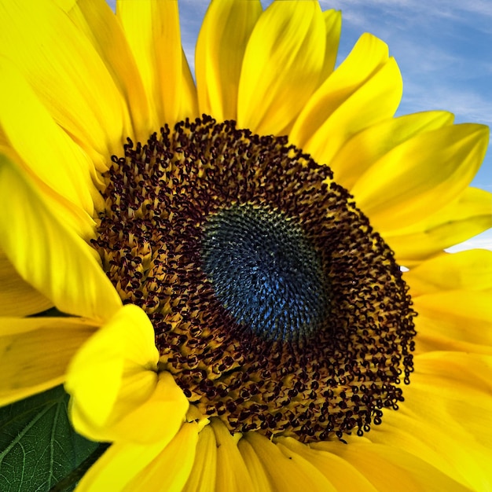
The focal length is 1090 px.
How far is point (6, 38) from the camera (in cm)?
29.2
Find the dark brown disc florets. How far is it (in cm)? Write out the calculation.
Location: (258, 280)
Endpoints: (129, 141), (379, 422)
Apparent span = √((379 − 129)² + (422 − 141)²) = 376 px
Real span ≈ 11.5 cm
Distance = focal length × real span / apparent span = 1090 × 11.5 / 376 = 33.3 cm
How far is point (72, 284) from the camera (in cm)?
24.4
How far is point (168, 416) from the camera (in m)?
0.266
